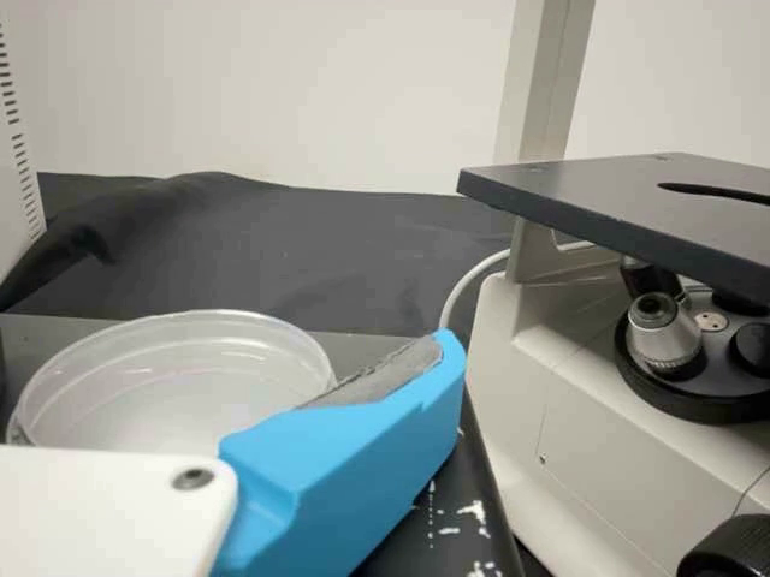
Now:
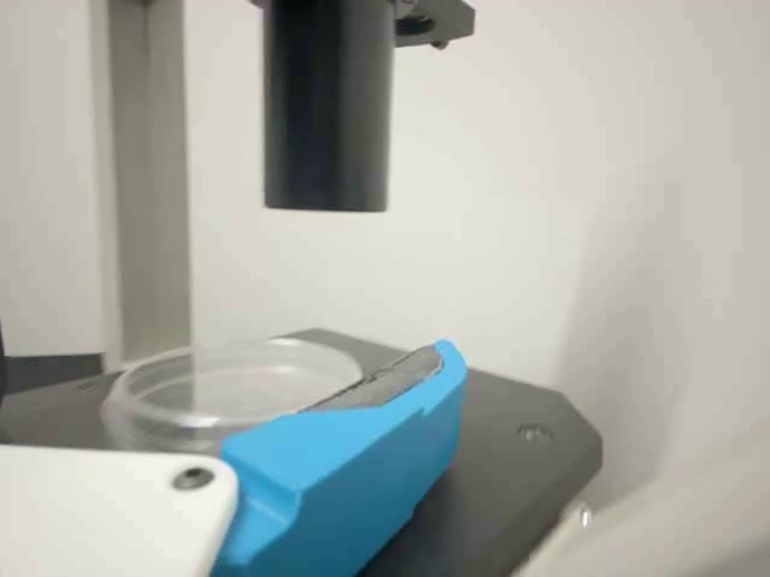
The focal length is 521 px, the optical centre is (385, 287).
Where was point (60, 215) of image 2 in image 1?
[330, 106]
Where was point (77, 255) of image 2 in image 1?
[338, 144]
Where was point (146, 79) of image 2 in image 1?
out of view
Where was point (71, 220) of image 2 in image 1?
[338, 111]
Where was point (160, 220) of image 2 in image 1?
[564, 73]
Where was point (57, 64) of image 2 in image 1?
out of view
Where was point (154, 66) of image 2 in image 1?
out of view
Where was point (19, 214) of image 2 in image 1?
[298, 102]
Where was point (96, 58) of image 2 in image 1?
out of view
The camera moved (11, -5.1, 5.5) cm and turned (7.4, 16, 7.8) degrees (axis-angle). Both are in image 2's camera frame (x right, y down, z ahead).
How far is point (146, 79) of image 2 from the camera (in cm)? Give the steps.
In image 1: out of view, so can't triangulate
Depth by eye ~ 24.3 cm
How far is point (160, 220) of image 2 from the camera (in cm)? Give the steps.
In image 1: (564, 73)
Lens distortion: small
With the camera's turn undone = (564, 73) rotated by (-7.4, -16, -7.8) degrees = (385, 145)
Shift in x = 385 - 160 = 225 px
Pixels from centre = 385 - 385 = 0 px
Depth = (focal length * move right - pixels from centre * move ahead) / shift = (521 * 11 - 0 * 5.5) / 225 = (5731 - 0) / 225 = 5731 / 225 = 25.5 cm
